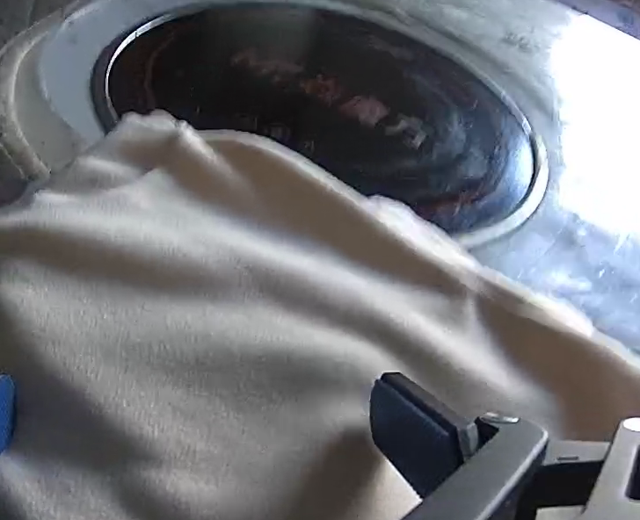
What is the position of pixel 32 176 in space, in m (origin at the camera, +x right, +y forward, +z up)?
(-0.111, 0.237, 0.033)

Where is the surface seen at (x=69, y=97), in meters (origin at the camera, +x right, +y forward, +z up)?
(-0.117, 0.286, 0.077)

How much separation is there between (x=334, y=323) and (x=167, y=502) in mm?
72

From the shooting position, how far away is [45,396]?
5.91 inches

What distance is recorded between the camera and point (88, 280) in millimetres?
175

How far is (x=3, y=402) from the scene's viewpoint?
0.395 feet

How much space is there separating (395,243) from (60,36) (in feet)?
0.759

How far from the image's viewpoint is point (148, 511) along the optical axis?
139 millimetres

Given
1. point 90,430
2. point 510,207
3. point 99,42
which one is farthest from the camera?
point 99,42

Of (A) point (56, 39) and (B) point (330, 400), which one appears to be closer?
(B) point (330, 400)

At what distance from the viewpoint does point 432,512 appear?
7.3 centimetres

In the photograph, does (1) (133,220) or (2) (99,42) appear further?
(2) (99,42)

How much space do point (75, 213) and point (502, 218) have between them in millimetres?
185

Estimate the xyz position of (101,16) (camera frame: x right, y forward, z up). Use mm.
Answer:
(-126, 353, 145)

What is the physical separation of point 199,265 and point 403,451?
90 millimetres

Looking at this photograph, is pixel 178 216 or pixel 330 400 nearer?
pixel 330 400

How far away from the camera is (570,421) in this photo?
18.6 centimetres

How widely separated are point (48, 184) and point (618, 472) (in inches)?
7.44

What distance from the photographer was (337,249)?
0.215 meters

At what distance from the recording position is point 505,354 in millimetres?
198

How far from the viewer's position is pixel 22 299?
0.538 ft

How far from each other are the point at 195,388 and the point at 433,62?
11.63 inches

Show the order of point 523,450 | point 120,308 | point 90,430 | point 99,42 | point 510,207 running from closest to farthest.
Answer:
point 523,450
point 90,430
point 120,308
point 510,207
point 99,42
